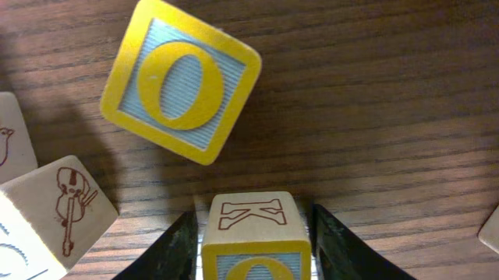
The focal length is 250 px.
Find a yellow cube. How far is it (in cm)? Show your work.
Pixel: (185, 70)
Endpoints: (119, 52), (239, 112)
Apparent size = √((239 - 119)² + (112 - 52)²) = 134 px
True size ≈ 3.0 cm
Depth = focal length · true size / apparent size = 250 · 3.0 / 134 = 5.6 cm
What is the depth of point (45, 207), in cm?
7.1
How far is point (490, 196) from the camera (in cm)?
9.6
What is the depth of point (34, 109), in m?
0.09
